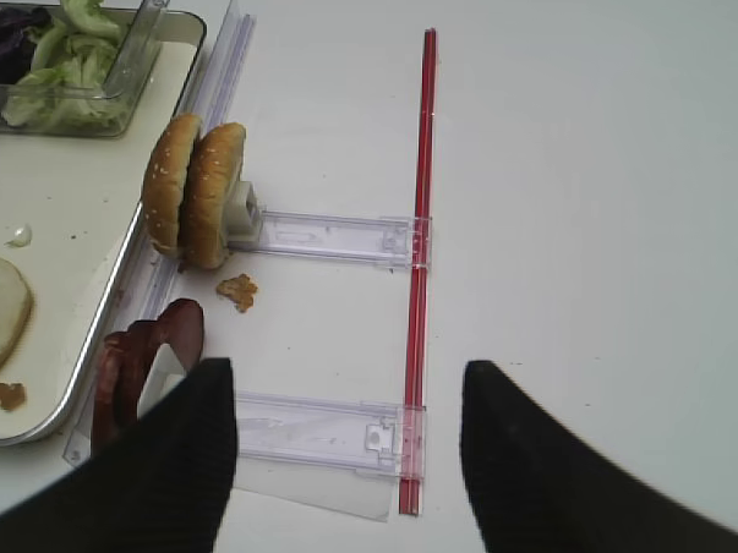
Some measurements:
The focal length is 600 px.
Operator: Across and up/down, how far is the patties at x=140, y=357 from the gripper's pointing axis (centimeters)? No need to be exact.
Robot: 10 centimeters left, 9 centimeters down
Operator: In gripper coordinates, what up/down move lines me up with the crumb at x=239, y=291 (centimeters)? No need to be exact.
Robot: 9 centimeters down
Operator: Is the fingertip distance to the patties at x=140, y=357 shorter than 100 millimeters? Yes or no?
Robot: No
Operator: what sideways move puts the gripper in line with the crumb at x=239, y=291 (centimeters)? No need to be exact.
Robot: 7 centimeters left
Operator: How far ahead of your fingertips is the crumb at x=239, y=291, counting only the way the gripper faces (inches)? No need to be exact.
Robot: Around 9 inches
